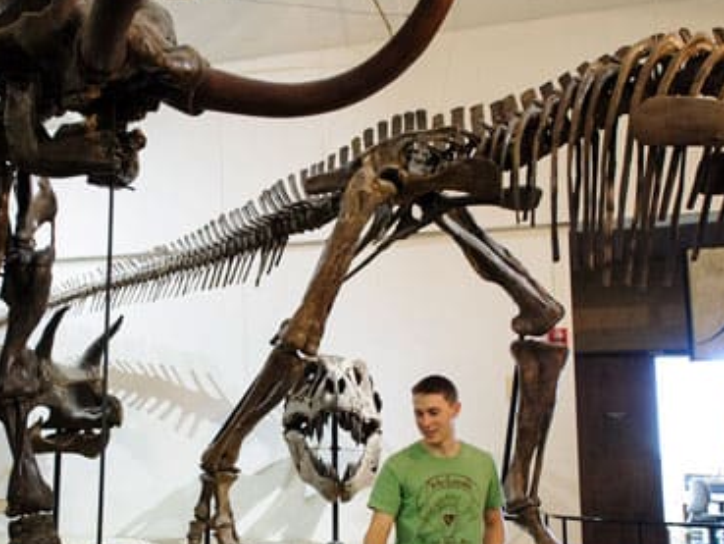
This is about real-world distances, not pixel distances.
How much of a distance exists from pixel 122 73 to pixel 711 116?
2.40 metres

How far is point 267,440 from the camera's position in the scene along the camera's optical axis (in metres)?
7.54

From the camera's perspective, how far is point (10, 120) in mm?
3300

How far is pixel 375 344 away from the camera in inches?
293

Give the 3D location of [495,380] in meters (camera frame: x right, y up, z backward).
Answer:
(1.23, -1.00, -7.17)

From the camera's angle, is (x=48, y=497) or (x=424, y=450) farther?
(x=48, y=497)

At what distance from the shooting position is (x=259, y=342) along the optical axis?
25.5 ft

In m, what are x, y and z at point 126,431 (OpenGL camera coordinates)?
(-2.38, -1.62, -7.98)

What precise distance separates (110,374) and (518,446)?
16.9ft

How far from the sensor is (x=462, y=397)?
7148 millimetres

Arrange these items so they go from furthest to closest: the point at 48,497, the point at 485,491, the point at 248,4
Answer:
the point at 248,4
the point at 48,497
the point at 485,491

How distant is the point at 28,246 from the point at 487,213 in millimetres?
4332

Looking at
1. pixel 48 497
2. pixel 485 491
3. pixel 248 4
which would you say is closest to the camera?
pixel 485 491

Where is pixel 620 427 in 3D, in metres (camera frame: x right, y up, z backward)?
(2.65, -1.59, -7.94)

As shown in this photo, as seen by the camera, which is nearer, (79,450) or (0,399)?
(0,399)

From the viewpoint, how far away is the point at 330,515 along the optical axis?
727cm

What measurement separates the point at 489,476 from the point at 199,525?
321cm

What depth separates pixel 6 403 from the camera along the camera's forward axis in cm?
388

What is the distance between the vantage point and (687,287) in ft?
25.1

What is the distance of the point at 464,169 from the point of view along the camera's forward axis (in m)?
4.22

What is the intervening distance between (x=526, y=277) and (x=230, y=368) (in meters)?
4.20

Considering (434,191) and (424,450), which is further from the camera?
(434,191)

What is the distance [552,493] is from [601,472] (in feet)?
4.46
